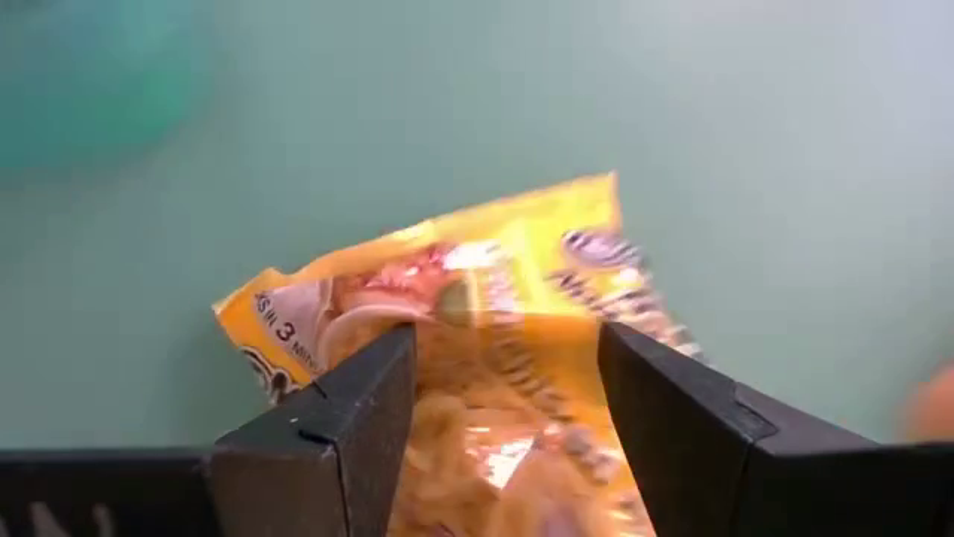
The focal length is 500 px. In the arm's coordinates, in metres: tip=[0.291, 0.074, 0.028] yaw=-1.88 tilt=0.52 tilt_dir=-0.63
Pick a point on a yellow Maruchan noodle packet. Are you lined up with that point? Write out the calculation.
Yellow Maruchan noodle packet: pixel (477, 336)
Going straight down, the gripper lands at: (521, 354)
Gap right in the picture ~ -0.010 m
Gap up in the picture ~ 0.003 m
Picture right, in the arm's axes = (cos(yaw), sin(yaw)) = (cos(-1.88), sin(-1.88)) = (-0.304, -0.953)
Picture up, in the arm's axes = (-sin(yaw), cos(yaw)) = (0.953, -0.304)
Move = gap right * picture right + gap up * picture up = -0.010 * (-0.304, -0.953) + 0.003 * (0.953, -0.304) = (0.006, 0.009) m
New position = tip + move = (0.291, 0.074) + (0.006, 0.009) = (0.297, 0.083) m
Length of the move = sqrt(0.006**2 + 0.009**2) = 0.011 m
Lined up (within 0.02 m)? 0.011 < 0.02, so yes
